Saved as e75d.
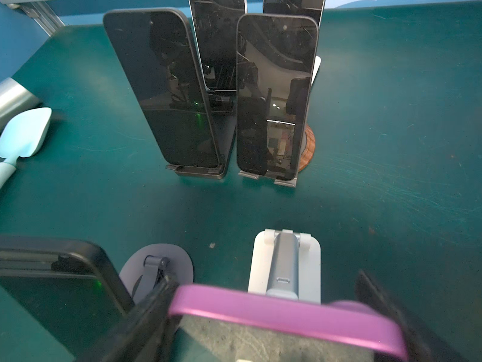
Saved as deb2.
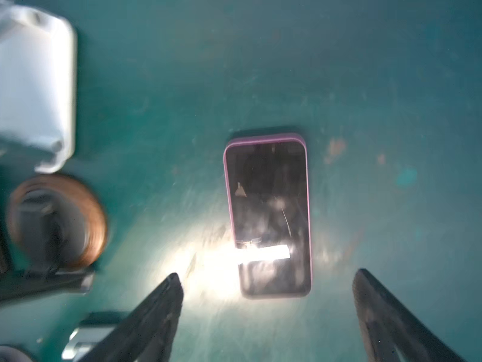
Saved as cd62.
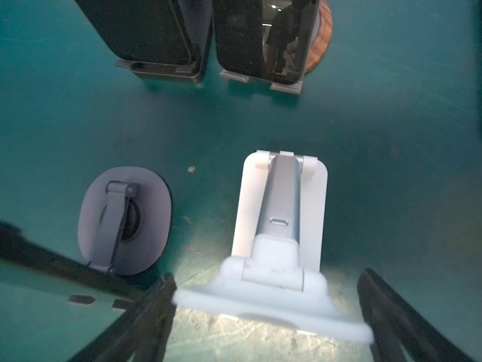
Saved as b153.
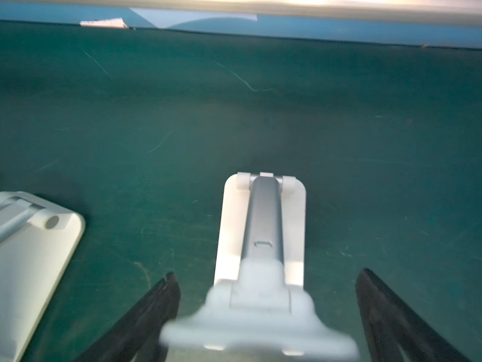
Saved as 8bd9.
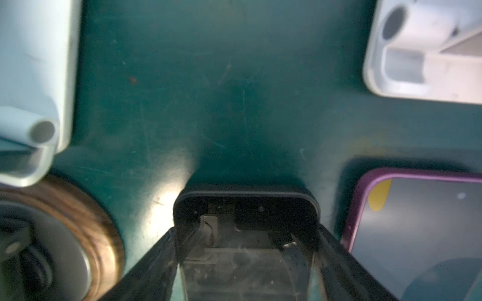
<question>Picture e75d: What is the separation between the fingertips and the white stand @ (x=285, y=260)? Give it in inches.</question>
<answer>About 2.8 inches.</answer>
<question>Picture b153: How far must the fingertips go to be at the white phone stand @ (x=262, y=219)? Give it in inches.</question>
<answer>About 1.2 inches.</answer>
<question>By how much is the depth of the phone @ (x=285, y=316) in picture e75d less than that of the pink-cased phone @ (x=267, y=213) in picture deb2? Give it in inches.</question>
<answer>5.4 inches.</answer>
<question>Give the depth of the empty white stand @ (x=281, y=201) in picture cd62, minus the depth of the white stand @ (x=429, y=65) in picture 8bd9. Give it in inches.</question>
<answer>1.9 inches.</answer>
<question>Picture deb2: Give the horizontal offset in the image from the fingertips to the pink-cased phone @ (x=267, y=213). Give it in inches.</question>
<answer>Right: 0.2 inches.</answer>
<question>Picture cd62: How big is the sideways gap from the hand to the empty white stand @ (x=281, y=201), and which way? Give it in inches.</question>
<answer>Right: 0.4 inches.</answer>
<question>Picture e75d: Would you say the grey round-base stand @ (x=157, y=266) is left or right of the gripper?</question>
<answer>Left.</answer>
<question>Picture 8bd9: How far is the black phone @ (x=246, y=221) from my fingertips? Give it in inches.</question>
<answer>About 0.7 inches.</answer>
